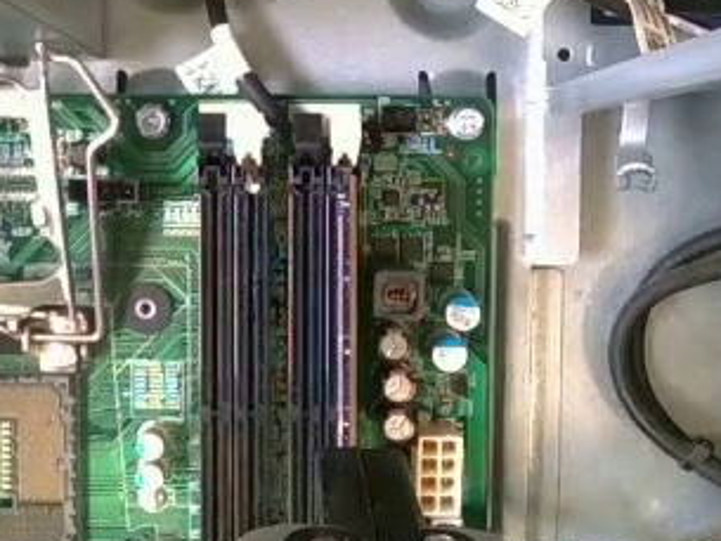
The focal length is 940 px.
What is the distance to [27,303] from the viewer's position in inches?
8.15

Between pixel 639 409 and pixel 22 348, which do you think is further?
pixel 639 409

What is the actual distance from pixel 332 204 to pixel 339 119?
20mm

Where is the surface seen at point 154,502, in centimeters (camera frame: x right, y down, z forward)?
(-4.9, 5.5, 22.0)

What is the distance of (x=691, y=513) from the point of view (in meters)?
0.240

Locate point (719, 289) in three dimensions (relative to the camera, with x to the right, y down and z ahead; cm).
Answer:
(8.9, 0.4, 23.9)

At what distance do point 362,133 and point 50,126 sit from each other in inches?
2.66

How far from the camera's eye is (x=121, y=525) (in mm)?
221

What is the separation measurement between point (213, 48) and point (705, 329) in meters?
0.140

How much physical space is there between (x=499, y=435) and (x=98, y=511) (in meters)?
0.098

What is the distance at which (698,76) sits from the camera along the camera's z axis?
0.138 m

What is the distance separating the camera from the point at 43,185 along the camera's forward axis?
193 millimetres

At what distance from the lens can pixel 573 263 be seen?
0.738 ft

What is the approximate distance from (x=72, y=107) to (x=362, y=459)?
106 mm

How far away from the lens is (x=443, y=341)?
0.211 metres

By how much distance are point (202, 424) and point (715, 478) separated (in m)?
0.122

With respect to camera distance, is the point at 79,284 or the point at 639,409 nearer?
the point at 79,284

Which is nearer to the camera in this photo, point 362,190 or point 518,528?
point 362,190

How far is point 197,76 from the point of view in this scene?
0.711 ft

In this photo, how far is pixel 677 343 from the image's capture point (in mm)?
240

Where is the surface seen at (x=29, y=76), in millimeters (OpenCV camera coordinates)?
(-68, -40, 185)
